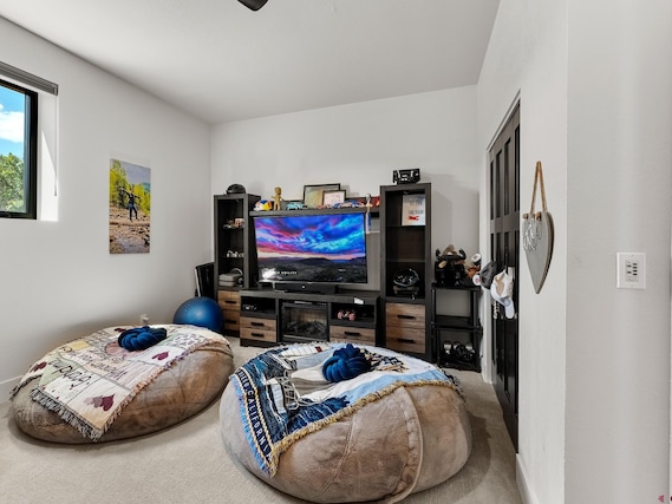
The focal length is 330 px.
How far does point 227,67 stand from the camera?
306 cm

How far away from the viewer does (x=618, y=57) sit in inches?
43.4

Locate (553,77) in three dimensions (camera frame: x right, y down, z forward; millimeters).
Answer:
(808, -653, 1253)

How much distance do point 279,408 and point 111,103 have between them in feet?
11.0

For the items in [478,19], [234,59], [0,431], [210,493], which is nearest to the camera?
[210,493]

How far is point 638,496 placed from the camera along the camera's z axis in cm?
111

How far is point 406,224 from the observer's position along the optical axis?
3.53m

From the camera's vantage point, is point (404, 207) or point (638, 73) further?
point (404, 207)

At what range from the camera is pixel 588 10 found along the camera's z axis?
111 cm

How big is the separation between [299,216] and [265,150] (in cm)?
123

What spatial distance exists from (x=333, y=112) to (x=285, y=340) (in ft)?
9.14

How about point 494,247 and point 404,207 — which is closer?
point 494,247

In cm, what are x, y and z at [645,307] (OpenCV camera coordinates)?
(100, 18, 110)

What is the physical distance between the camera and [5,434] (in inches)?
77.4

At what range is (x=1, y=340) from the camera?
2.38 meters

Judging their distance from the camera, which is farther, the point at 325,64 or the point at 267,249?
the point at 267,249

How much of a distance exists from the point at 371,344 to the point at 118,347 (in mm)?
2266

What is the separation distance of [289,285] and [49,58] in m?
3.01

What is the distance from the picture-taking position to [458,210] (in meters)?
3.55

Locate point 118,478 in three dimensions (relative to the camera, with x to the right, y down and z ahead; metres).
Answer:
(-1.12, 1.17, 1.64)

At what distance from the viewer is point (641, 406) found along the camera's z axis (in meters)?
1.11

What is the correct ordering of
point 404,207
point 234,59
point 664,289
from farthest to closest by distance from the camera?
point 404,207 > point 234,59 > point 664,289

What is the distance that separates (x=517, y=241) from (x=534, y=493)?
1.21 meters
